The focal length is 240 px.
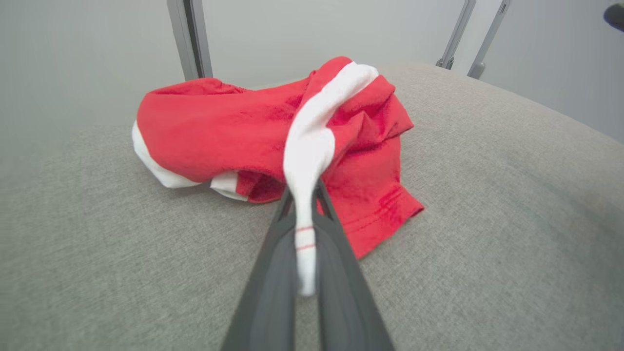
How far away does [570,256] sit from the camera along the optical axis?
161mm

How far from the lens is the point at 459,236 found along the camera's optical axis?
16.1cm

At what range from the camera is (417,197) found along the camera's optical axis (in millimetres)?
182

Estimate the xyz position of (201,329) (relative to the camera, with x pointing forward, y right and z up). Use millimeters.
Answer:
(108, -51, -74)

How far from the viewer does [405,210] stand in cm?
15.7

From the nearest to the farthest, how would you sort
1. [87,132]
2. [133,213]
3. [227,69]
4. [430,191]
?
[133,213] → [430,191] → [87,132] → [227,69]

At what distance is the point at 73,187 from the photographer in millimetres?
166

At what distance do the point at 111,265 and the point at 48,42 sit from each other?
19.36 inches

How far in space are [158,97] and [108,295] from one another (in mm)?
143

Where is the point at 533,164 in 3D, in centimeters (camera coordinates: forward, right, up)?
(23.6, 22.5, 0.5)

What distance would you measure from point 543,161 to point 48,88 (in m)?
0.746

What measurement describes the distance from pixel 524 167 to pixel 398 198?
167 mm

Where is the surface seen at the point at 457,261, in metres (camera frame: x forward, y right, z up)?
(0.147, 0.091, -0.058)

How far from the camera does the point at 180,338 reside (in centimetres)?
10.5

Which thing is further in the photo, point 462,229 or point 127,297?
point 462,229

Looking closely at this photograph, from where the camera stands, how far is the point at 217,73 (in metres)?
0.570

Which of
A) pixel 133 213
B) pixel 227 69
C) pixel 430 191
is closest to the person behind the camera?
pixel 133 213

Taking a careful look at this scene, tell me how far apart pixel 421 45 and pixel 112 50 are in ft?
3.376

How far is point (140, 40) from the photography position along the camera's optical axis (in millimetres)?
450

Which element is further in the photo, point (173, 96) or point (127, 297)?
point (173, 96)

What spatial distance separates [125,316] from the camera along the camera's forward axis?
0.357ft

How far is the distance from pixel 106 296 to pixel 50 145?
189mm

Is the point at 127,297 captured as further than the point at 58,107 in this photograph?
No
